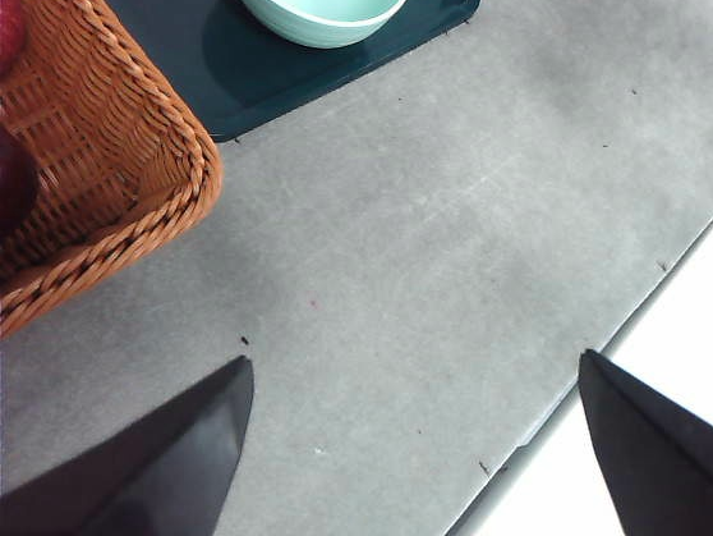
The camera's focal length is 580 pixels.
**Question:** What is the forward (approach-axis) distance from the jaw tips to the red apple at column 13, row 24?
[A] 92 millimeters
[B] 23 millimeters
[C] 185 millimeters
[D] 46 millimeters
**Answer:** C

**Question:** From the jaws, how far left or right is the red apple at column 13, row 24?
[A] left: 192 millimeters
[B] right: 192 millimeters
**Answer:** A

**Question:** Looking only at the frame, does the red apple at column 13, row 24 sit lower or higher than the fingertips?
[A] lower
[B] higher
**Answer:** B

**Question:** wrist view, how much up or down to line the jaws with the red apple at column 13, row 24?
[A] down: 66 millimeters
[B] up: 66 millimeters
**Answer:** B

